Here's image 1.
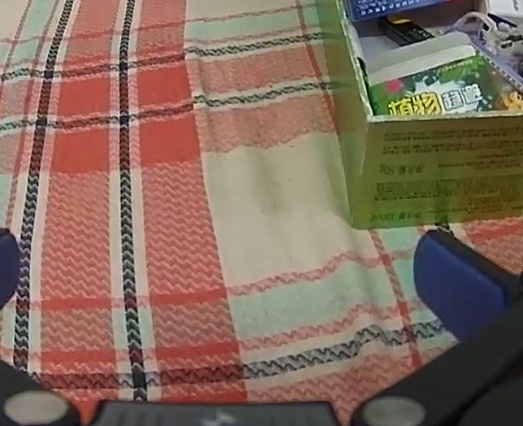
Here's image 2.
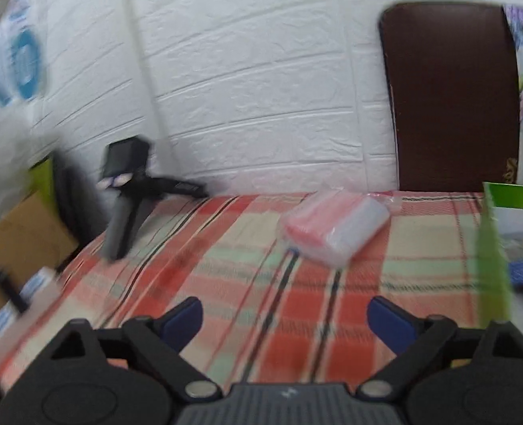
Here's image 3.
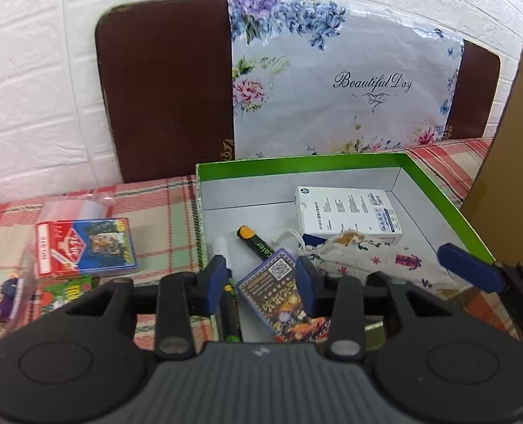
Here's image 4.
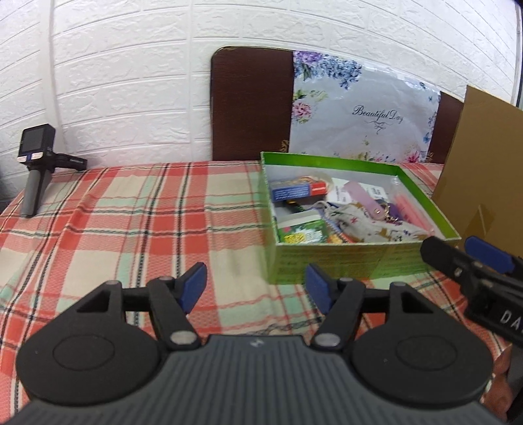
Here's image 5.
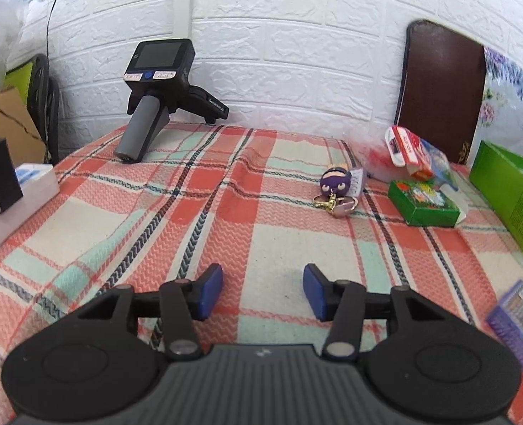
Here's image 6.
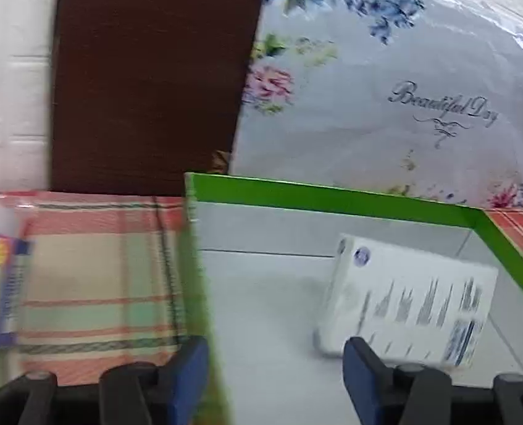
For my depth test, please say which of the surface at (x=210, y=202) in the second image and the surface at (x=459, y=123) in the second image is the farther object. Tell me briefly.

The surface at (x=210, y=202) in the second image sits farther back.

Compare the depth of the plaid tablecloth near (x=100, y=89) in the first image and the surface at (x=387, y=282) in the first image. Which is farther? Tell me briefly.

My answer is the plaid tablecloth near (x=100, y=89) in the first image.

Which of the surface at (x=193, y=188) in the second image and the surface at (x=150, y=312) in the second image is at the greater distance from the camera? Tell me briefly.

The surface at (x=193, y=188) in the second image is more distant.

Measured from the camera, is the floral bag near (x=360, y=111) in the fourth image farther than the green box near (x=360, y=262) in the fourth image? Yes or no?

yes

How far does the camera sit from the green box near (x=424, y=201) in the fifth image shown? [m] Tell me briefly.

Depth: 0.215 m.

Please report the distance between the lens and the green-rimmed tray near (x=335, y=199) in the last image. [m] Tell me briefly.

Looks like 0.355 m.

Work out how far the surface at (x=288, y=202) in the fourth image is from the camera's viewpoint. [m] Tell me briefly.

I'd estimate 0.372 m.

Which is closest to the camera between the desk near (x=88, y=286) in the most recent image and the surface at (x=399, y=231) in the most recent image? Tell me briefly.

Looks like the desk near (x=88, y=286) in the most recent image.

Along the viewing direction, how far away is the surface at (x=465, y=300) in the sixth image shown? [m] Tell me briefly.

Depth: 0.285 m.

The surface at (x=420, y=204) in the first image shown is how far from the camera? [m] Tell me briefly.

0.259 m or so.

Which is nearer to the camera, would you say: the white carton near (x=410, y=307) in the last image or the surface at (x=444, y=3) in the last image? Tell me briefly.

The white carton near (x=410, y=307) in the last image is the nearer one.

